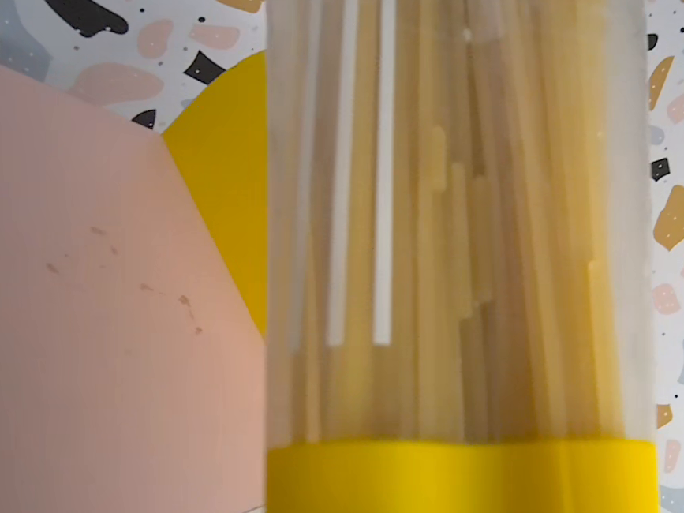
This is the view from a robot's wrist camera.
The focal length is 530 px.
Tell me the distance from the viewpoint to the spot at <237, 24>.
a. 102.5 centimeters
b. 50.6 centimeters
b
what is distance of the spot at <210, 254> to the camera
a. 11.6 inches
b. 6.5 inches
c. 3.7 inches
a
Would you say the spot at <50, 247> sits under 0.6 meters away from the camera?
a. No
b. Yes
b
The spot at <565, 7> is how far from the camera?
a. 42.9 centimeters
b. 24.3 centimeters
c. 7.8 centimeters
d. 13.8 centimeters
c
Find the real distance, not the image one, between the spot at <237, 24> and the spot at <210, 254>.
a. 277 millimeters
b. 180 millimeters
a
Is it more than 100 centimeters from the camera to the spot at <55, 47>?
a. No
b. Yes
a
